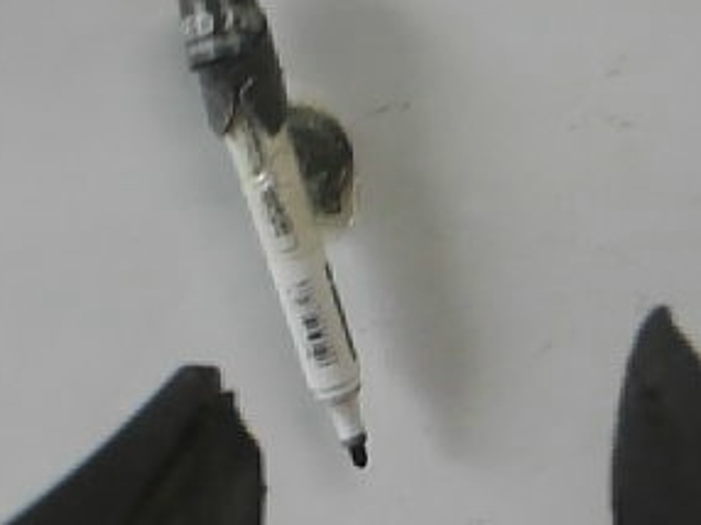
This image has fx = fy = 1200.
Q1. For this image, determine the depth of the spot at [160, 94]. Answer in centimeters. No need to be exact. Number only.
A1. 33

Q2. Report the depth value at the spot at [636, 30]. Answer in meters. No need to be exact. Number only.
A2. 0.31

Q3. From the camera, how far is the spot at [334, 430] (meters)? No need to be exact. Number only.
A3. 0.35

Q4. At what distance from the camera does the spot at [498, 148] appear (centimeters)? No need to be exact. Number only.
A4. 32

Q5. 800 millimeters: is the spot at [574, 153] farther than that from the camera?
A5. Nope

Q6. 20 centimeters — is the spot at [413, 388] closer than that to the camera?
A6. Nope

